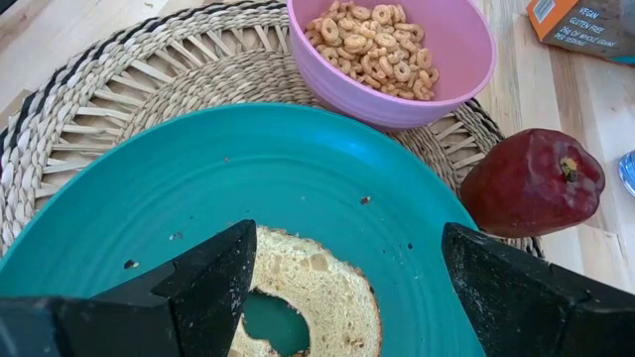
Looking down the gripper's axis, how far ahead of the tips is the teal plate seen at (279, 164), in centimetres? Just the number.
11.3
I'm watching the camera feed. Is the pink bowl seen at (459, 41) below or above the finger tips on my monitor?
above
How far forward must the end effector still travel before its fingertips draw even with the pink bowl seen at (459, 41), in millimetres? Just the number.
181
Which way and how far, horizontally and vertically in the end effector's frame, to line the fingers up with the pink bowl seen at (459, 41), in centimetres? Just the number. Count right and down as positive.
[9.9, -6.9]
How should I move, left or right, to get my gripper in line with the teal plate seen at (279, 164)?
left
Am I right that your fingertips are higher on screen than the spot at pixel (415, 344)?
yes
